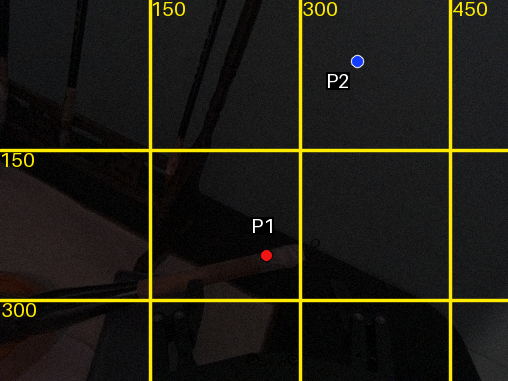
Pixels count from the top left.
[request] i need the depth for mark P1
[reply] About 22cm.
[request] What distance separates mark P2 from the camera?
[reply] About 37cm.
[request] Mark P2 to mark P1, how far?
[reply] About 28cm.
